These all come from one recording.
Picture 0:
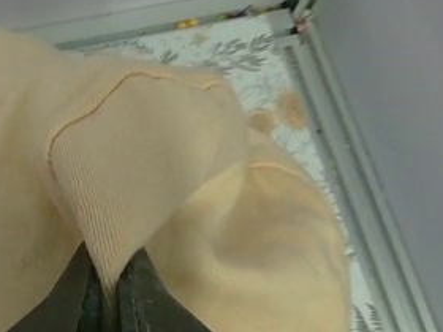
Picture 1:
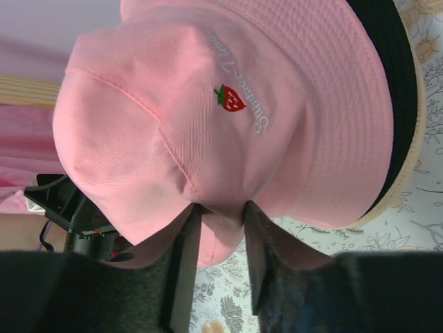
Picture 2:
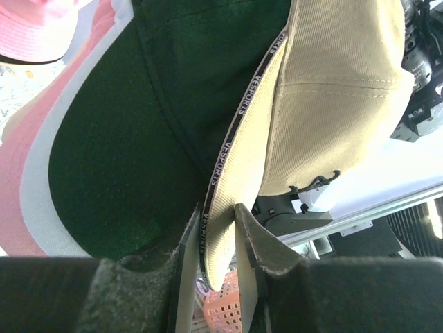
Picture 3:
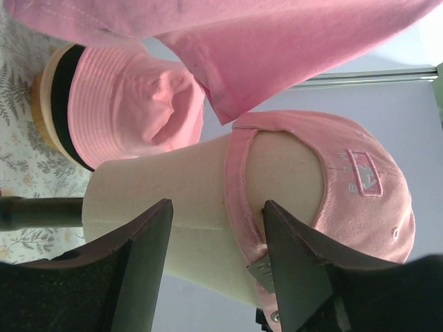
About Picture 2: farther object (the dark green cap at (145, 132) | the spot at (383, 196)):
The spot at (383, 196).
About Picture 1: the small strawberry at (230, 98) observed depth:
5.3 inches.
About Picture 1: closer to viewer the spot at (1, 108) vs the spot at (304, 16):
The spot at (304, 16).
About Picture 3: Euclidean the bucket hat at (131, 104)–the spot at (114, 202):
9.6 inches.
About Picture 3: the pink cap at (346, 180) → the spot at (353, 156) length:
0.8 inches.
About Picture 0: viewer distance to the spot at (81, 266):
4.8 inches.
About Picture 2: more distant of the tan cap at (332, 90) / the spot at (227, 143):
The tan cap at (332, 90).
